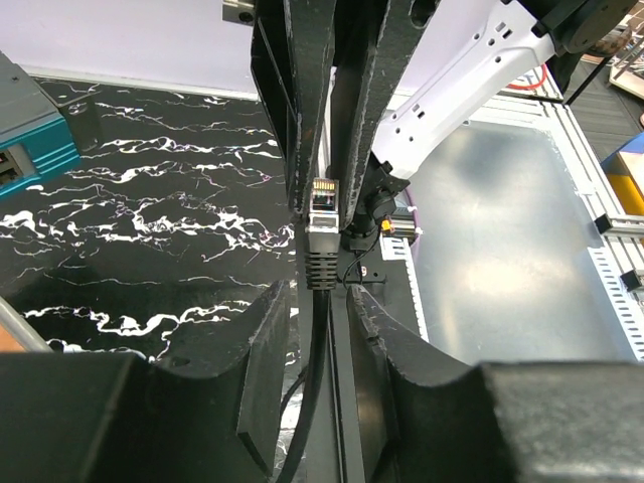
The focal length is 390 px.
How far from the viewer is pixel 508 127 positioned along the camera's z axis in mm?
789

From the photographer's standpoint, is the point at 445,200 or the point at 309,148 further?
the point at 445,200

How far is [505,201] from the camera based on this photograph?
683 millimetres

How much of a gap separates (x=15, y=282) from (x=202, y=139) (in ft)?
1.02

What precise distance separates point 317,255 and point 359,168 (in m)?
0.04

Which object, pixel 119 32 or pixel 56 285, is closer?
pixel 56 285

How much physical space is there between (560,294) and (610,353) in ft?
0.35

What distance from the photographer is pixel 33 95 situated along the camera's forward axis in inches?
8.54

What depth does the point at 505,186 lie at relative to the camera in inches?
27.64

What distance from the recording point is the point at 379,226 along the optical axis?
58.0cm

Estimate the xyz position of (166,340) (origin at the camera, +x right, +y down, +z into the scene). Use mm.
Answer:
(-182, 111, 454)

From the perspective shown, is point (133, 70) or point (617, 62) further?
point (617, 62)

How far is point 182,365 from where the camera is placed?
2.54 inches

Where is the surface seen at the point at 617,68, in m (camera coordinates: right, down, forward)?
(1.899, -1.139, 2.508)

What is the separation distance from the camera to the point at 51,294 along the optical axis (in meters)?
0.45

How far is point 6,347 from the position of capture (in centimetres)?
40.6

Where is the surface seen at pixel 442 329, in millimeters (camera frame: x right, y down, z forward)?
(163, 116, 536)

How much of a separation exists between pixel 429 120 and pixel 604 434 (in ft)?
1.38

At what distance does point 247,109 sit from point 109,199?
26.9 cm

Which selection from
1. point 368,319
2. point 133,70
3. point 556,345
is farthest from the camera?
point 133,70

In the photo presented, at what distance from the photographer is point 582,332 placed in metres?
0.58

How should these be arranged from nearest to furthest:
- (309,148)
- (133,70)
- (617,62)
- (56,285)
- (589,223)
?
(309,148) → (56,285) → (133,70) → (589,223) → (617,62)

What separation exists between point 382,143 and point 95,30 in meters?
0.49
